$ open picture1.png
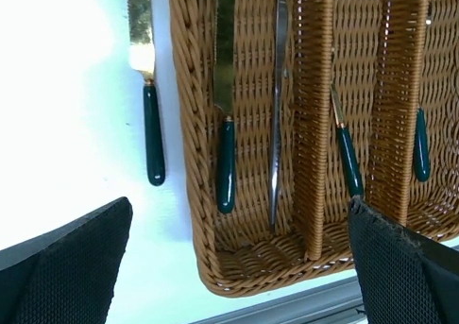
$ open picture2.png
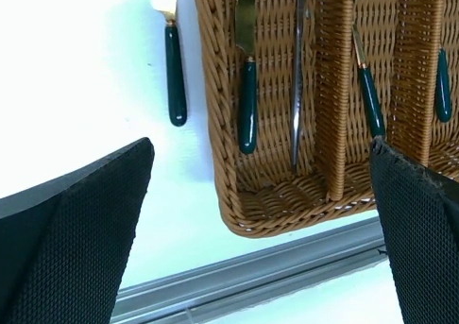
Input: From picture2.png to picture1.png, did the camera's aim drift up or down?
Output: up
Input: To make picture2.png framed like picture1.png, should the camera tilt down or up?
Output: up
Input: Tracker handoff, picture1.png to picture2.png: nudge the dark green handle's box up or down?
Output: up
